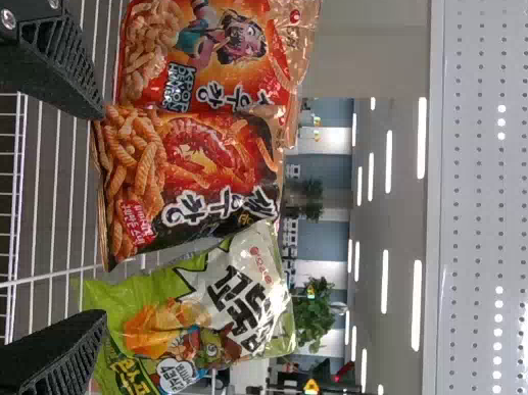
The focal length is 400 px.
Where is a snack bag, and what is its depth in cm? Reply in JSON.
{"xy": [188, 177], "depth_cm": 40.5}
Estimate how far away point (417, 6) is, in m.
1.455
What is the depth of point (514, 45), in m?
0.462
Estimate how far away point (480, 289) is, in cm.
45.3
